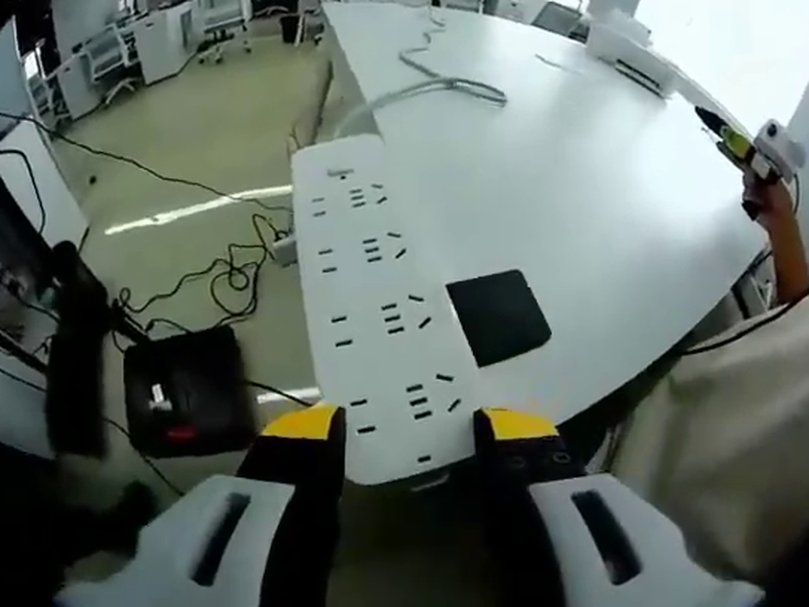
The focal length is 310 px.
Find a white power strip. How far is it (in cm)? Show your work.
Location: (374, 316)
Opposite edges: (308, 329), (442, 284)
Size in the image = sqrt((442 - 308)^2 + (329 - 284)^2) = 141 px
Physical size: about 7.1 cm
Depth = focal length * physical size / size in the image = 310 * 7.1 / 141 = 15.6 cm
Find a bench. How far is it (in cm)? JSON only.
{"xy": [608, 204], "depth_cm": 25.0}
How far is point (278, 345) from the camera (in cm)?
85.8
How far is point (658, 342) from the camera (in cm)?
16.9
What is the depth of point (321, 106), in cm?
89.6
